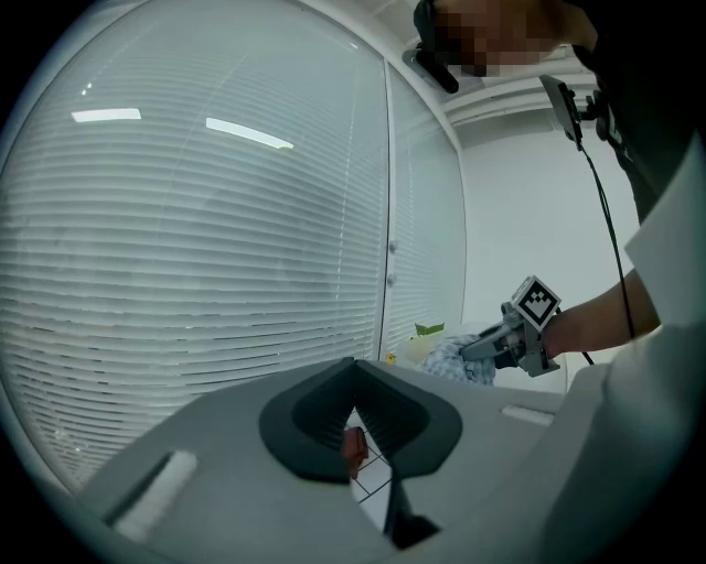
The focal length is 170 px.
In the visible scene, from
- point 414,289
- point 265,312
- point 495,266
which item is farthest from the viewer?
point 495,266

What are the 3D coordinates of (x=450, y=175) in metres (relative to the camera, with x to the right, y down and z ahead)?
(0.748, -0.804, 1.052)

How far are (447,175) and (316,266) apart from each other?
47.90 inches

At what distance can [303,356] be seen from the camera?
366mm

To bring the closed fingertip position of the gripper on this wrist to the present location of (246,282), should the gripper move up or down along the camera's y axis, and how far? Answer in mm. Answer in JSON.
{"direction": "up", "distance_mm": 48}

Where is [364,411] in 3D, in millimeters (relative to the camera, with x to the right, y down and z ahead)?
(7, 83, 89)

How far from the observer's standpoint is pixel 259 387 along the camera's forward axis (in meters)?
0.07

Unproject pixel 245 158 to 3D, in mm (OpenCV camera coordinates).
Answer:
(-216, -245, 254)

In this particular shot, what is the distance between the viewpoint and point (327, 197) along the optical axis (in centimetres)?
38.8

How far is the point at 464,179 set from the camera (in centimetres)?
133.4

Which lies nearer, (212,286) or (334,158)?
(212,286)

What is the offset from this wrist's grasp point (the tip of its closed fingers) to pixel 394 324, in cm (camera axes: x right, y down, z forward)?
(13.8, 10.7, 46.4)

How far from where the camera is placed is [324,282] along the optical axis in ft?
1.31

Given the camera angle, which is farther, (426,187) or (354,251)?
(426,187)

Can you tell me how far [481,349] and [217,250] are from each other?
0.50 m

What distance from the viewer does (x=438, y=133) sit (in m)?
0.95

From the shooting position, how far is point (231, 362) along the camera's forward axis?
0.853 feet

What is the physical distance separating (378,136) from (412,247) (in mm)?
453

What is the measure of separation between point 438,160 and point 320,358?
1288 millimetres

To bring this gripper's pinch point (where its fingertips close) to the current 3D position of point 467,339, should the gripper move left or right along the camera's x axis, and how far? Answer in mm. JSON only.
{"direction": "right", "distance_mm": 215}

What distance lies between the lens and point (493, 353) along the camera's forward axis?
22.9 centimetres

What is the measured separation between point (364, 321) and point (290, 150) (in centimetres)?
49.5

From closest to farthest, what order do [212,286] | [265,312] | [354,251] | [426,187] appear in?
1. [212,286]
2. [265,312]
3. [354,251]
4. [426,187]

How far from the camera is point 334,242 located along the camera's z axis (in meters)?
0.41

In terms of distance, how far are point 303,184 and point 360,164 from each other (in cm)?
21.9

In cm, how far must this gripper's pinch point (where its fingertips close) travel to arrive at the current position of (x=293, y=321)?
27.9

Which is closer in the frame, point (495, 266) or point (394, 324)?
point (394, 324)
